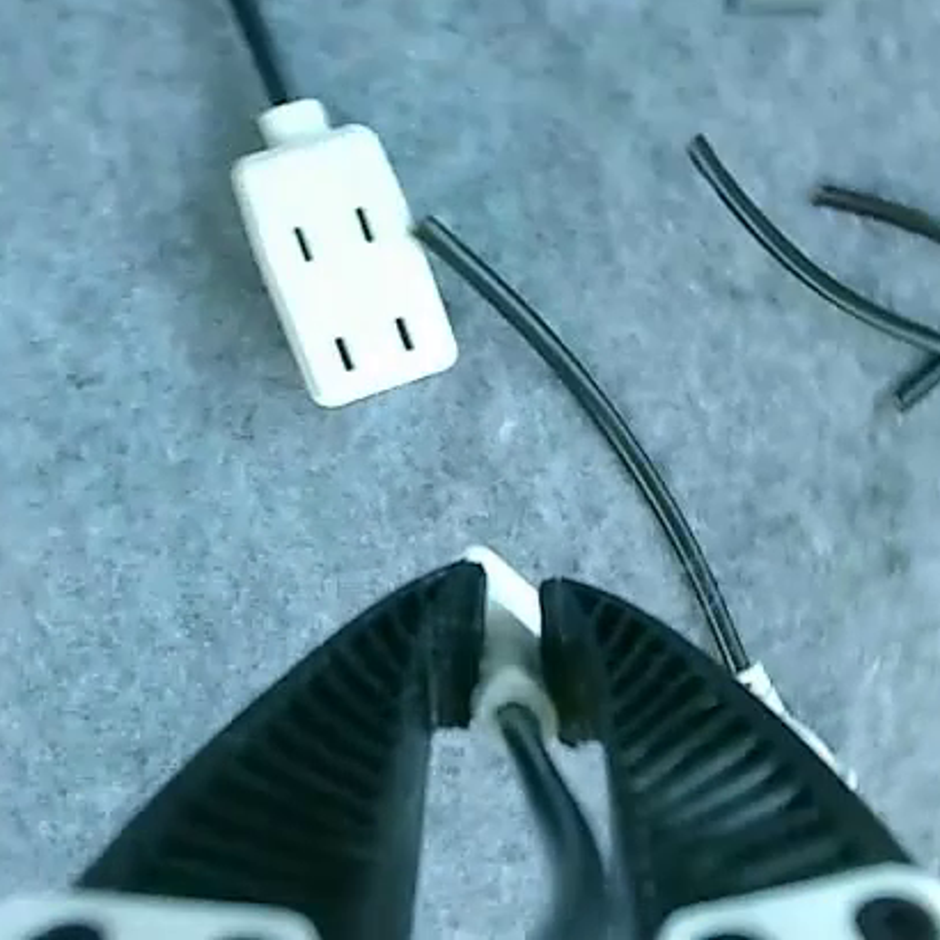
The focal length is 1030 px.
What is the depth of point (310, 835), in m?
0.08
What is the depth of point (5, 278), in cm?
19.5
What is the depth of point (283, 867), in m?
0.08
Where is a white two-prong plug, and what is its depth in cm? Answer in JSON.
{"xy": [324, 207], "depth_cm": 19.0}
